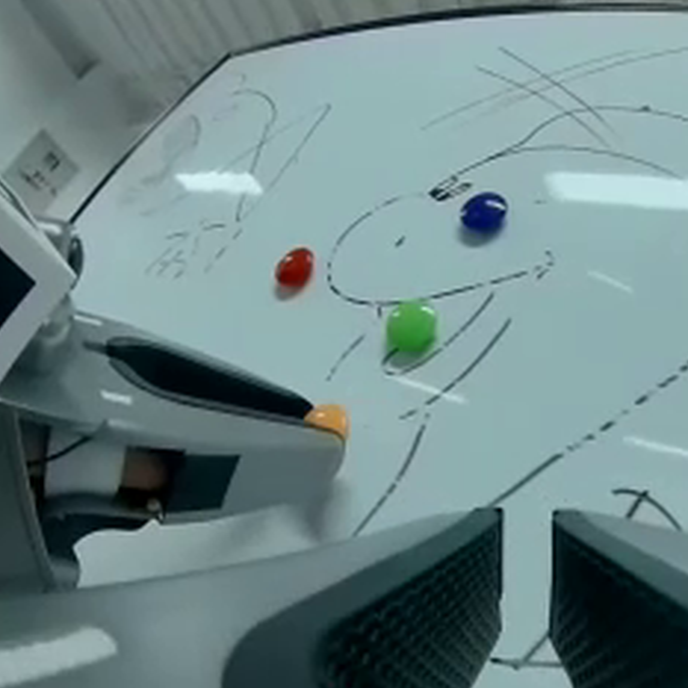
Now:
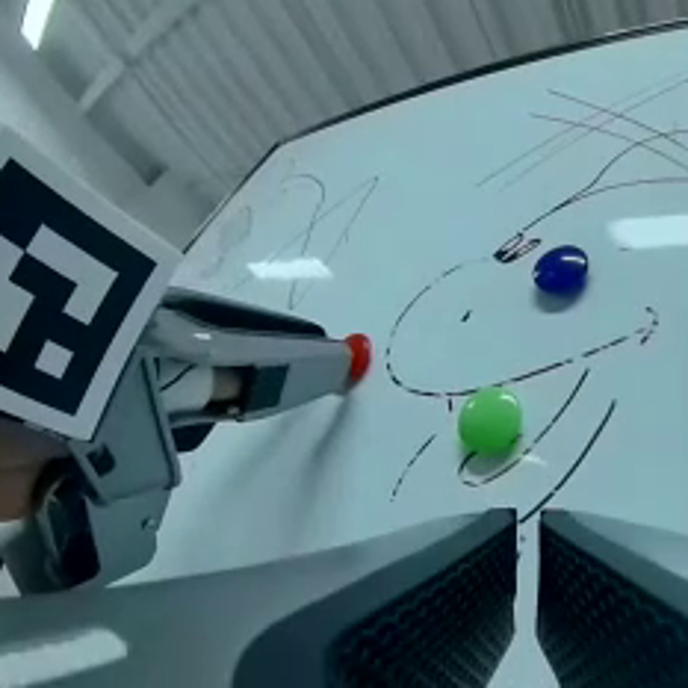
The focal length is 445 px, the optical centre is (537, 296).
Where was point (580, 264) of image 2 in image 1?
[500, 209]
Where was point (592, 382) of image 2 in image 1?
[494, 303]
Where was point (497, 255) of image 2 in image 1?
[432, 193]
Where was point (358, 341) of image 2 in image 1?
[302, 254]
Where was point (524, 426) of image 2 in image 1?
[437, 333]
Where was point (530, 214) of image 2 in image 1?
[464, 161]
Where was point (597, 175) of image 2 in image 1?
[527, 135]
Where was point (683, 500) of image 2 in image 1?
[551, 396]
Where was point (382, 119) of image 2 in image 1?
[338, 47]
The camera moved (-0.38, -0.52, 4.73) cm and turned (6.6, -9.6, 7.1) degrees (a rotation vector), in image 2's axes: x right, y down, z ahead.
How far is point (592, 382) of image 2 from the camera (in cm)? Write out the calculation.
Same point in image 1: (494, 303)
Lens distortion: small
Without the rotation = (494, 303) rotated by (-6.6, 9.6, -7.1) degrees = (573, 355)
Parallax in y = 355 − 382 = -27 px
Pixels from centre = 355 − 296 = 59 px
Depth = (focal length × move down − pixels from centre × move ahead) ÷ parallax = (445 × (-0.52) − 59 × 4.73) ÷ (-27) = (-231.4 − 279.07) ÷ (-27) = -510.47 ÷ (-27) = 18.9 cm
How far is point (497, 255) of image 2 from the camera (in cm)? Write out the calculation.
Same point in image 1: (432, 193)
Lens distortion: small
Without the rotation = (432, 193) rotated by (-6.6, 9.6, -7.1) degrees = (501, 256)
Parallax in x = 501 − 497 = 4 px, too small to triangulate
Depth by eye ≈ 25.6 cm
